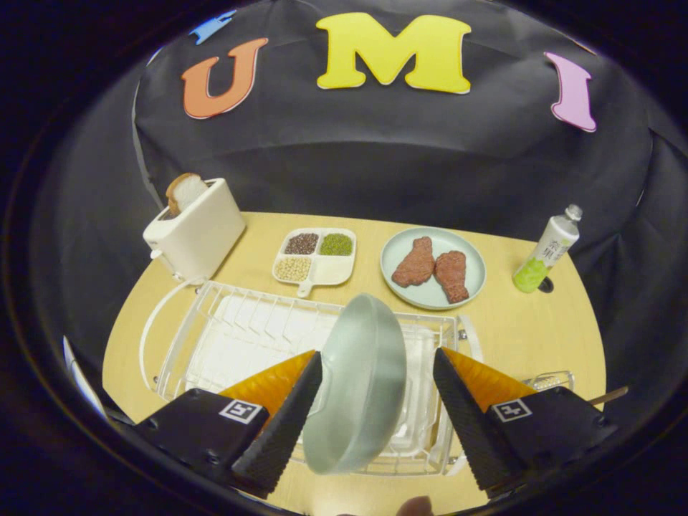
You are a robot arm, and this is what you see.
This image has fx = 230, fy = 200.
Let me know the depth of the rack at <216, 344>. 33 centimeters
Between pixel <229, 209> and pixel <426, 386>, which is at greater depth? Pixel <229, 209>
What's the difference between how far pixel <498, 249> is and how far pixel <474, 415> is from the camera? 39 centimeters
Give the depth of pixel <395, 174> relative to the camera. 55 centimeters
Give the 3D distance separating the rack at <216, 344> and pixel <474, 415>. 39 centimeters
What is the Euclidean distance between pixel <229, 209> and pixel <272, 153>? 23 centimeters
